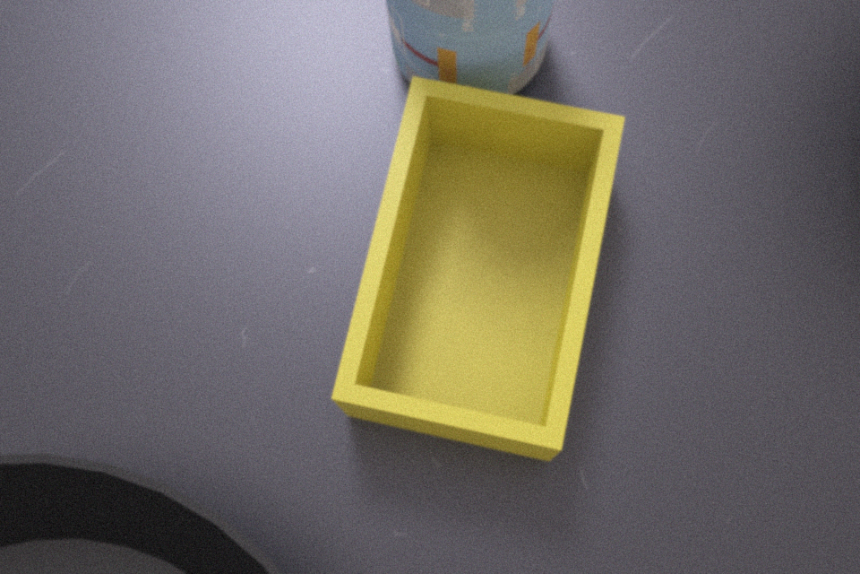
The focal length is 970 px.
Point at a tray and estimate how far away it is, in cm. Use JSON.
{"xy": [481, 269], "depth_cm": 37.0}
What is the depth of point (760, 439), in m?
0.353
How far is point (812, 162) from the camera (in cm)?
38.0
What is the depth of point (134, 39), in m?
0.404
